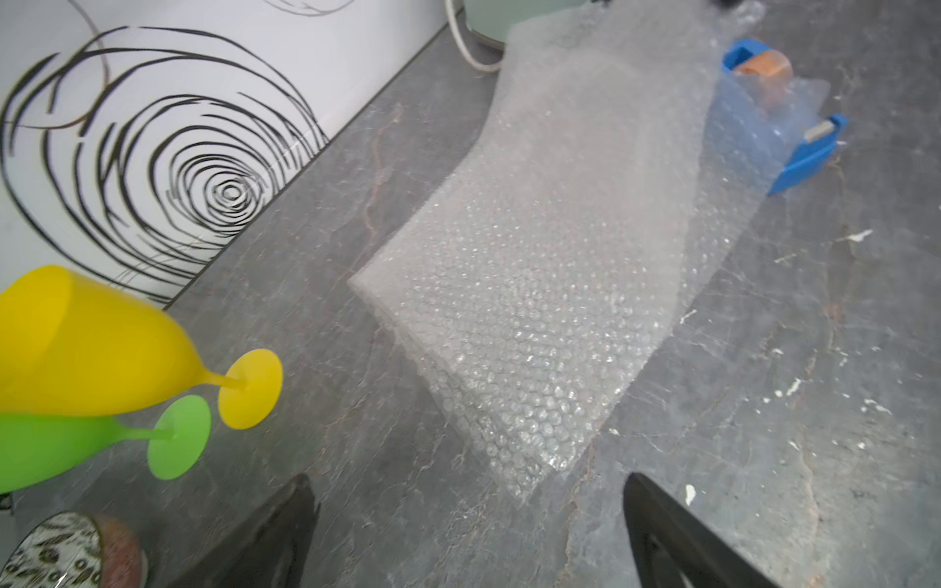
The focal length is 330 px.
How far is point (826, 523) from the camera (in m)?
0.19
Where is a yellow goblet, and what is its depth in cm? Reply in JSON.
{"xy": [96, 356], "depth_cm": 19.2}
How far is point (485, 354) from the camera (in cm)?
28.1
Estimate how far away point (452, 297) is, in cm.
30.7
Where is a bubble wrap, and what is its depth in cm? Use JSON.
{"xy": [534, 282], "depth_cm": 29.3}
